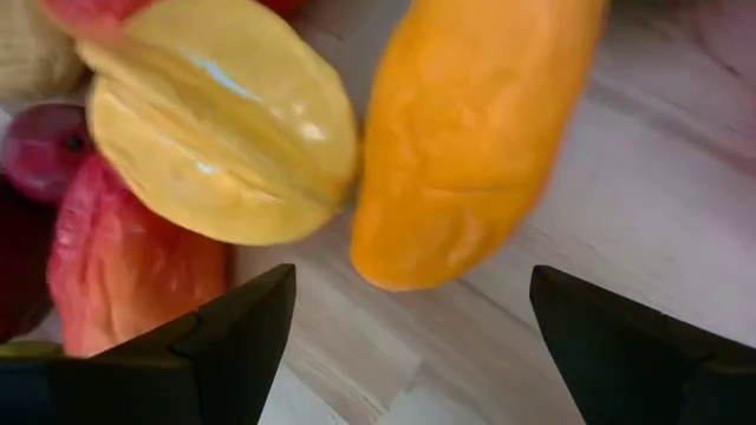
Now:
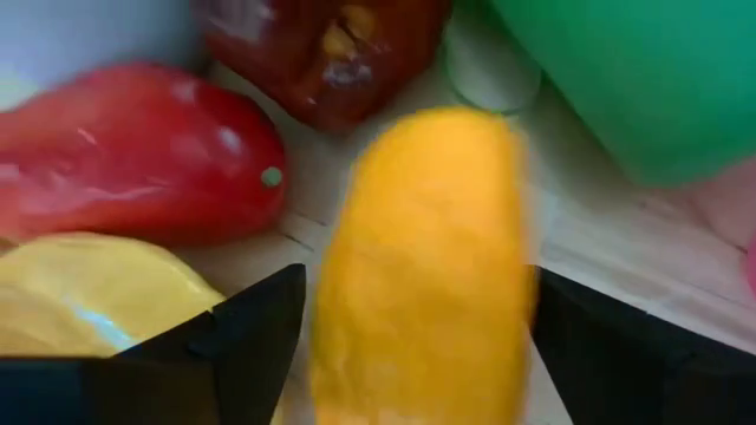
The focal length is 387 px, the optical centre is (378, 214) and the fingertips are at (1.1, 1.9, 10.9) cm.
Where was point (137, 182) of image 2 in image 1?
out of view
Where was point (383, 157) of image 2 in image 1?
out of view
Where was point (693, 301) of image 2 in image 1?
[670, 117]
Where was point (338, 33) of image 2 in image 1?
out of view
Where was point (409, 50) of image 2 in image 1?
out of view
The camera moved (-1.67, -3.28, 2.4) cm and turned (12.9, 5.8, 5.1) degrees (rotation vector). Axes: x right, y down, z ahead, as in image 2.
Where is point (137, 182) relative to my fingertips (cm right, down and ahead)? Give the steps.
In image 1: out of view, so can't triangulate
Depth ≈ 11.0 cm
Right of the camera = (x - centre x) · depth / focal length = (137 - 378) · 11.0 / 387 = -6.9 cm
Down from the camera = (y - centre y) · depth / focal length = (182 - 214) · 11.0 / 387 = -0.9 cm
Offset = (right, down, depth) - fingertips = (-6.9, -0.9, 11.0) - (1.1, 1.9, 10.9) = (-8.0, -2.8, 0.1) cm
Would the fingertips close on that exact spot? no
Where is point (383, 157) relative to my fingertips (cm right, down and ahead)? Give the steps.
In image 1: out of view, so can't triangulate
Depth ≈ 9.6 cm
Right of the camera = (x - centre x) · depth / focal length = (383 - 378) · 9.6 / 387 = 0.1 cm
Down from the camera = (y - centre y) · depth / focal length = (157 - 214) · 9.6 / 387 = -1.4 cm
Offset = (right, down, depth) - fingertips = (0.1, -1.4, 9.6) - (1.1, 1.9, 10.9) = (-1.0, -3.3, -1.3) cm
Would the fingertips close on that exact spot? no
